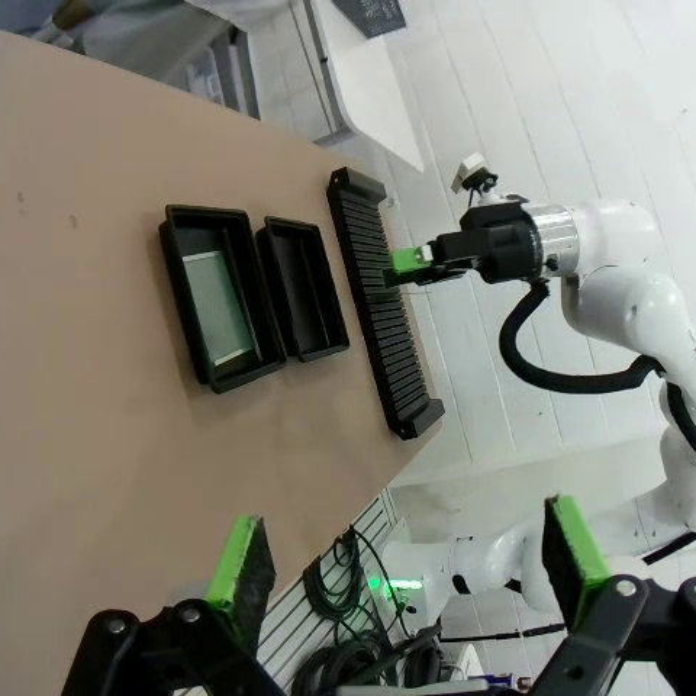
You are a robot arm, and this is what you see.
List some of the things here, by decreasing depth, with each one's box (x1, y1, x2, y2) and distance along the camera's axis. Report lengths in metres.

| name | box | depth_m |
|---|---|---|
| white table | [249, 0, 423, 171] | 1.182 |
| black slotted rack | [328, 168, 445, 439] | 0.913 |
| black plastic tray | [257, 218, 349, 361] | 0.712 |
| black plastic tray | [160, 204, 286, 393] | 0.505 |

